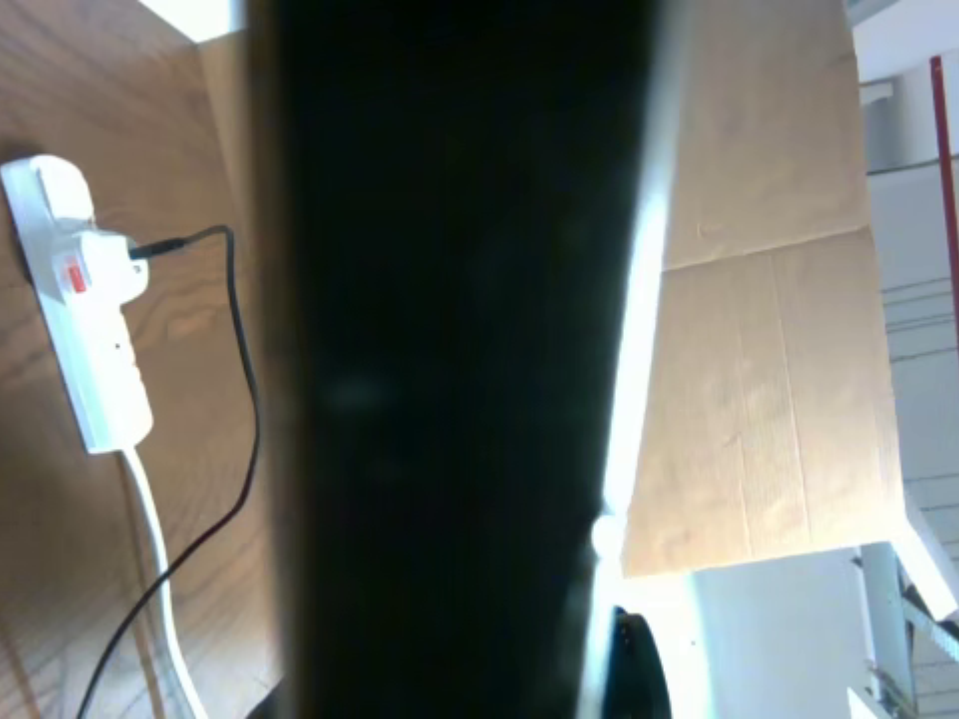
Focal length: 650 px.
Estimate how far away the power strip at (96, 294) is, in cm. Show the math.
Actual span ≈ 20.2 cm
Endpoints: (53, 157), (142, 439)
Apparent span = √((142 − 53)² + (439 − 157)²) = 296 px
Depth = focal length × actual span / apparent span = 650 × 20.2 / 296 = 44.4 cm
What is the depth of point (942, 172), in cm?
268.5
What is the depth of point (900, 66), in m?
2.587
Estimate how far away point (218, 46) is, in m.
0.809
